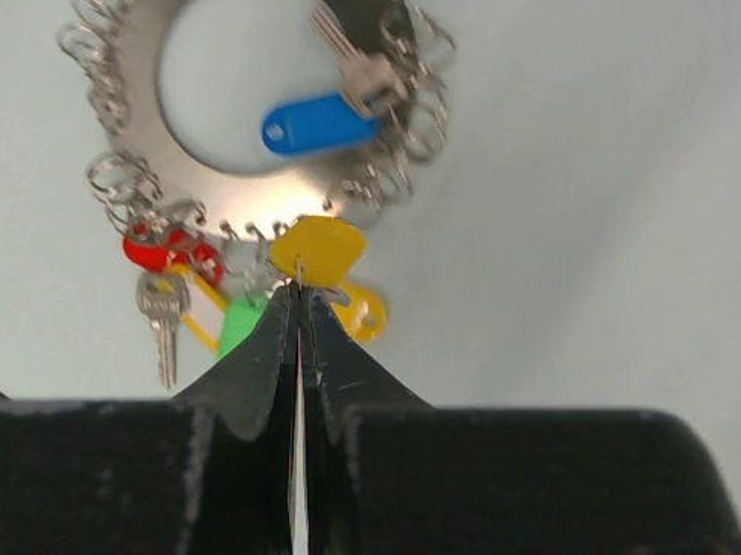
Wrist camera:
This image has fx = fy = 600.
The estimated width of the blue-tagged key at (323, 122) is 2.2 cm.
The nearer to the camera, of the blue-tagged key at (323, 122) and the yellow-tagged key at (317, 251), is the yellow-tagged key.
